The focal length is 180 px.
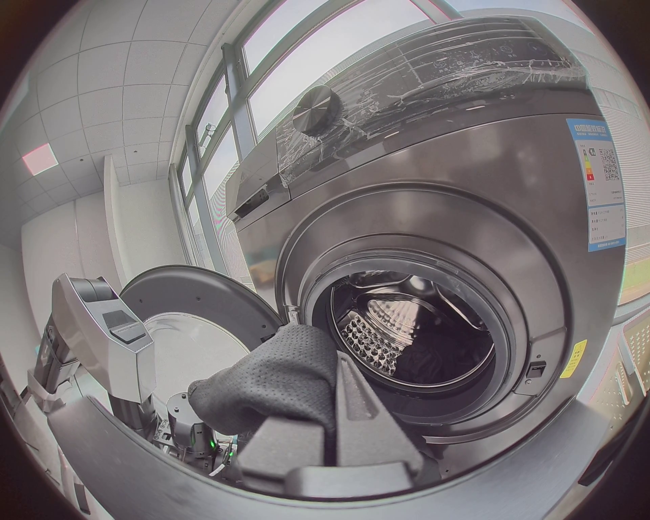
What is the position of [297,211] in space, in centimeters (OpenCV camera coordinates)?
(-3.7, -6.5, 23.1)

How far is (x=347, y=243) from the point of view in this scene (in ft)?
0.689

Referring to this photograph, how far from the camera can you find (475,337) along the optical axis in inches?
13.77

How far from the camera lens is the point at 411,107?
10.8 centimetres

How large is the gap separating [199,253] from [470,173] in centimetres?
386.6

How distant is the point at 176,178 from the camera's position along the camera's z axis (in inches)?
106.77

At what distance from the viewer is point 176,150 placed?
2322 mm

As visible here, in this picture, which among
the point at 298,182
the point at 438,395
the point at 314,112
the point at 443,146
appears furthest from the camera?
the point at 438,395

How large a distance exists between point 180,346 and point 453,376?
540 mm

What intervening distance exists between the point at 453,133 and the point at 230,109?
182.8 cm

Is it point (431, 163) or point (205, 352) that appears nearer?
point (431, 163)

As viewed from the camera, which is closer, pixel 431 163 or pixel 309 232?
pixel 431 163

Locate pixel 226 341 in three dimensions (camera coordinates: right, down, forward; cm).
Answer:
(-18.1, 15.0, 27.9)

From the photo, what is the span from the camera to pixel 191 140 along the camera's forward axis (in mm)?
1943

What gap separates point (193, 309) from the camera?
257mm

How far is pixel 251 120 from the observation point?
1173mm

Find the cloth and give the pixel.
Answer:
[276,380]

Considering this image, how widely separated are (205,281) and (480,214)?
0.376 m
